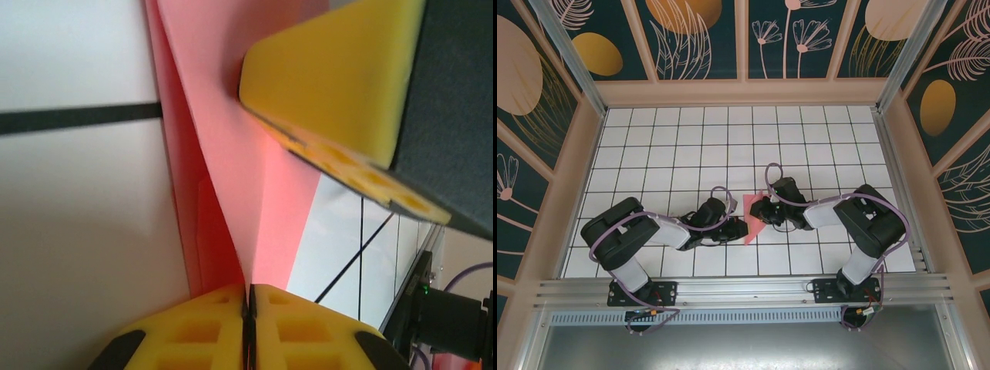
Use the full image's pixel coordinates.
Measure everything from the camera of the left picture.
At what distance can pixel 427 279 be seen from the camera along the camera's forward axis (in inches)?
15.97

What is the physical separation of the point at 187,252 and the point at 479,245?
0.65 m

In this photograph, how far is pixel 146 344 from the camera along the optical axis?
6.0 cm

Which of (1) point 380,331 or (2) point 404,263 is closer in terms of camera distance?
(1) point 380,331

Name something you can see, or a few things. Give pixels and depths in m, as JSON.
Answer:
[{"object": "folded salmon-pink paper sheet", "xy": [231, 154], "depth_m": 0.089}]

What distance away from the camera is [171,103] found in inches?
2.88

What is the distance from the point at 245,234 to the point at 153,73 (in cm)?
5.5

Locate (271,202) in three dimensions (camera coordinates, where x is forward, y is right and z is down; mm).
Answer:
(111, 10, 6)

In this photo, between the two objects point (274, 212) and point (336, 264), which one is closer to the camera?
point (274, 212)

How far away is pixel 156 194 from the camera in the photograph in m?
0.07

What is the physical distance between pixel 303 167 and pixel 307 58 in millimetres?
63

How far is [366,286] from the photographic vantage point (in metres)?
0.22

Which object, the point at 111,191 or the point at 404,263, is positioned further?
the point at 404,263

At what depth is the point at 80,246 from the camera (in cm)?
6.1

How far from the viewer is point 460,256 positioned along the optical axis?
22.49 inches

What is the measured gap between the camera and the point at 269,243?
11.3cm

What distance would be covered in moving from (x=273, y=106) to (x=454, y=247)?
651 mm

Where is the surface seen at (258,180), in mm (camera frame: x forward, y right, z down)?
(102, 4, -2)
